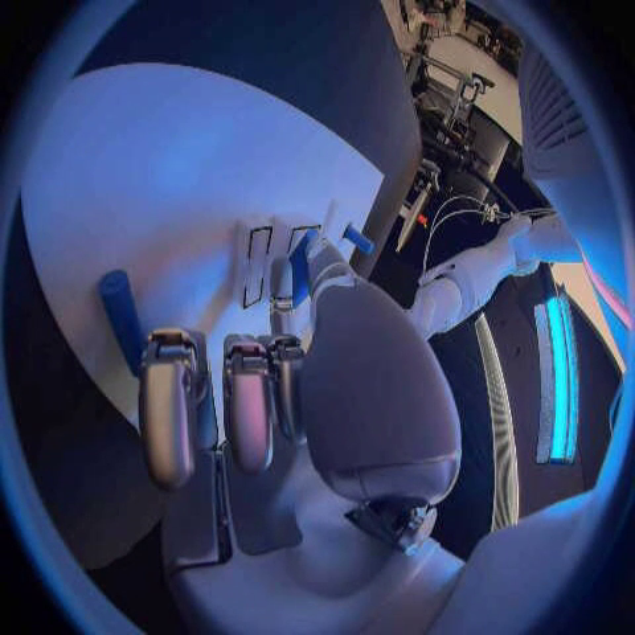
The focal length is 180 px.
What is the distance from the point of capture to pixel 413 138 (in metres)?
0.286

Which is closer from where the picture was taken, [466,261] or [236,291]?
[236,291]

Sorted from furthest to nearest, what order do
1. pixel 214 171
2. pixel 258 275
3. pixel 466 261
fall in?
pixel 466 261, pixel 258 275, pixel 214 171

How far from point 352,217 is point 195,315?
0.736ft

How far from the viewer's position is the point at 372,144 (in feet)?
0.573

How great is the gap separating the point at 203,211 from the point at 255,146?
42mm

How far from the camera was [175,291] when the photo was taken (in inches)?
3.39

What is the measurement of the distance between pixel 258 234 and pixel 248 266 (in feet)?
0.065

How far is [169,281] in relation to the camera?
8.0 centimetres

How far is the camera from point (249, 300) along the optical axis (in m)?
0.138

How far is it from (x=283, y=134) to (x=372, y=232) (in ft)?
1.135

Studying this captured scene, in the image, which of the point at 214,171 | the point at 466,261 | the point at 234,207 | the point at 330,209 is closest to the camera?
the point at 214,171

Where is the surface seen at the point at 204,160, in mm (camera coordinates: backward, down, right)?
(-64, -60, -52)

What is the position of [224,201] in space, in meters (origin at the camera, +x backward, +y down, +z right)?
(-0.085, -0.052, -0.050)

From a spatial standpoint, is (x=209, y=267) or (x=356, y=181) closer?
(x=209, y=267)

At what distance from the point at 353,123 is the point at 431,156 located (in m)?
0.570

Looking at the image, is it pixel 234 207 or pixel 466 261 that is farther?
pixel 466 261

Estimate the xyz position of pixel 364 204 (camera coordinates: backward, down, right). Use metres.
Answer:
(-0.252, -0.142, 0.081)

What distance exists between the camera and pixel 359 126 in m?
0.137

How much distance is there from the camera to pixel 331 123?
111 millimetres

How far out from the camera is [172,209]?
63mm

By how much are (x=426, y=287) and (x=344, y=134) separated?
0.951 ft

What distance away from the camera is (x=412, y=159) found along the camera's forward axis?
1.190ft
